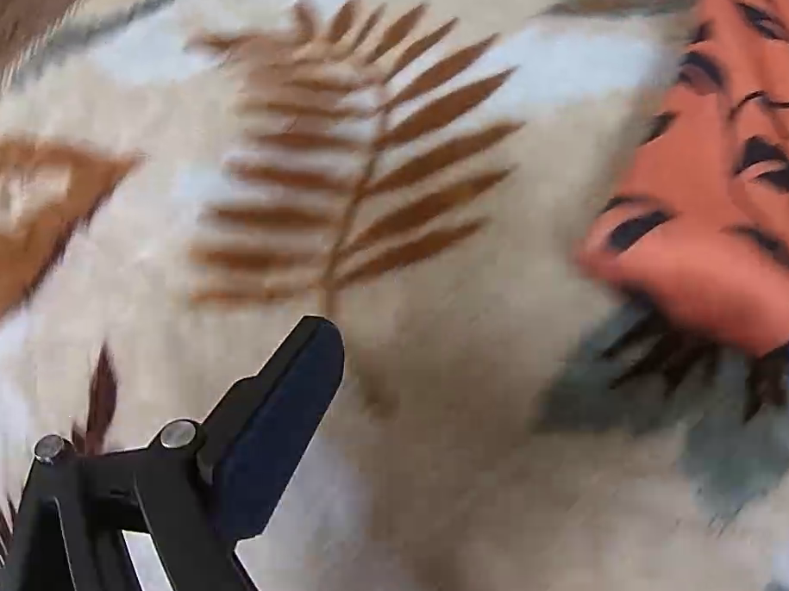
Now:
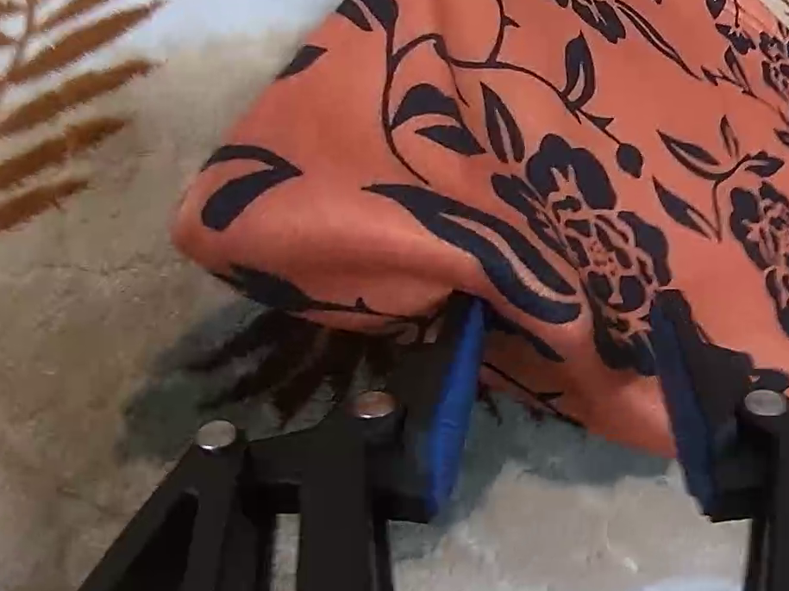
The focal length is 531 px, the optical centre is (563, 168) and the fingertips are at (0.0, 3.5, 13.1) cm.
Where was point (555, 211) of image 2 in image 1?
out of view
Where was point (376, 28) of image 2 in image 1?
[711, 92]
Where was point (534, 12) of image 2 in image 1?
out of view
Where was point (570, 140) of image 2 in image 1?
out of view
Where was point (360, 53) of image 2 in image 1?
[703, 115]
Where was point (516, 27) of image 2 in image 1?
out of view
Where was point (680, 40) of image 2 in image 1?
out of view
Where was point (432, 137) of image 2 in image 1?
[765, 181]
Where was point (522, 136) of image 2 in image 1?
out of view
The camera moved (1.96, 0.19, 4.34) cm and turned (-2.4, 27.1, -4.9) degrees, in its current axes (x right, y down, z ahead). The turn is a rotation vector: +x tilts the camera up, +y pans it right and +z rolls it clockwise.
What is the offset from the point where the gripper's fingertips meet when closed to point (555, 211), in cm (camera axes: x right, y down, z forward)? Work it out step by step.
Same point in image 1: out of view, so can't triangulate
Depth ≈ 14.8 cm
Right of the camera = (x - centre x) * depth / focal length = (555 - 563) * 14.8 / 531 = -0.2 cm
Down from the camera = (y - centre y) * depth / focal length = (211 - 168) * 14.8 / 531 = 1.2 cm
From the fingertips = (right, down, depth) - fingertips = (-0.2, 1.2, 14.8) - (0.0, 3.5, 13.1) = (-0.2, -2.3, 1.7) cm
Between the fingers? no
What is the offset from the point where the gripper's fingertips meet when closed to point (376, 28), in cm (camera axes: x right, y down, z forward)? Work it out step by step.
Same point in image 1: (711, 92)
Lens distortion: too large to triangulate
Depth ≈ 12.2 cm
Right of the camera ≈ -4.6 cm
Down from the camera ≈ -3.5 cm
From the fingertips = (right, down, depth) - fingertips = (-4.6, -3.5, 12.2) - (0.0, 3.5, 13.1) = (-4.6, -7.0, -0.9) cm
Between the fingers? no
